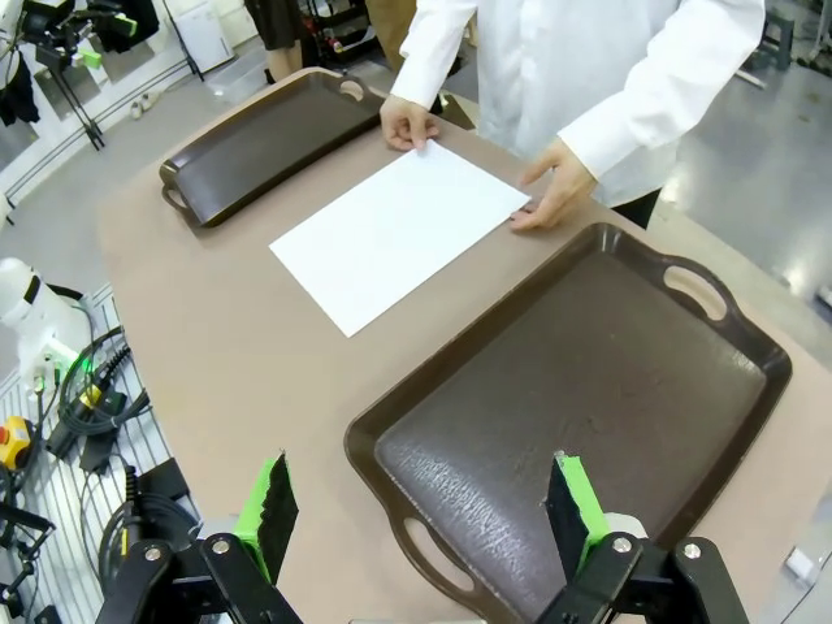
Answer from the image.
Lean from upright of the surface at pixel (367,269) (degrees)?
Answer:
90°
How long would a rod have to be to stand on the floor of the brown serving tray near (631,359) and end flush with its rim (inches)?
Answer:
0.8in
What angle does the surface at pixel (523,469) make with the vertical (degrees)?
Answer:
90°
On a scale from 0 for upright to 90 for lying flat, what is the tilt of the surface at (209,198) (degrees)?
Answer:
89°
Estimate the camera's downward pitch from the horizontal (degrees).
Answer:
54°
